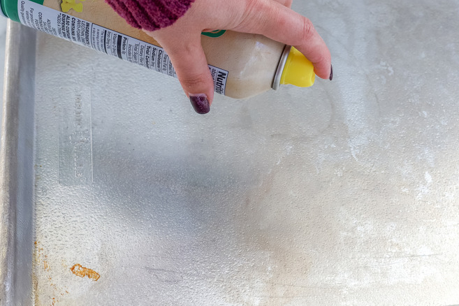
the yellow spray nozzle width across: 31 mm
the yellow spray nozzle camera range: 383 mm
